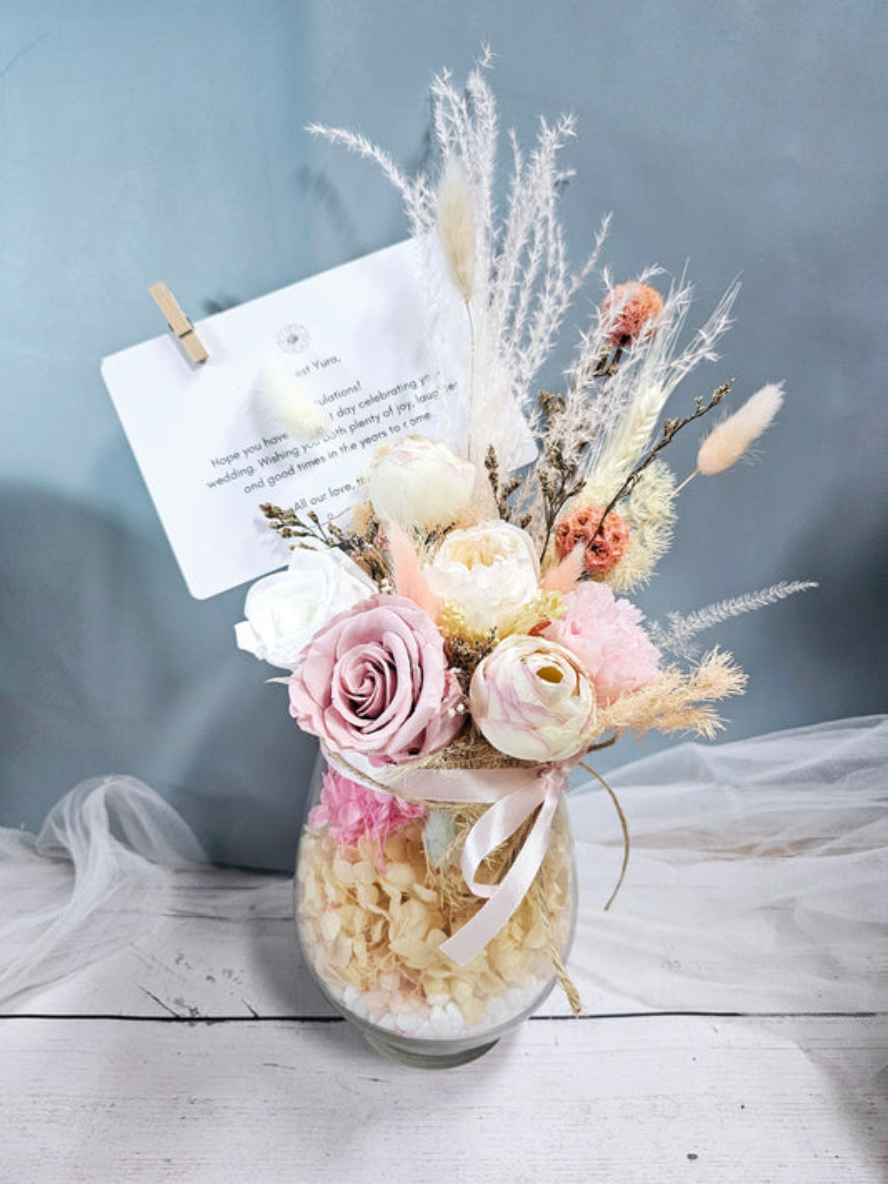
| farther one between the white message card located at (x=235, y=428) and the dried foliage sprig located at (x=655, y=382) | the white message card |
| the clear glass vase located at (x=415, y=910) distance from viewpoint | 14.5 inches |
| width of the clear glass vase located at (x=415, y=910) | 4.2 inches |
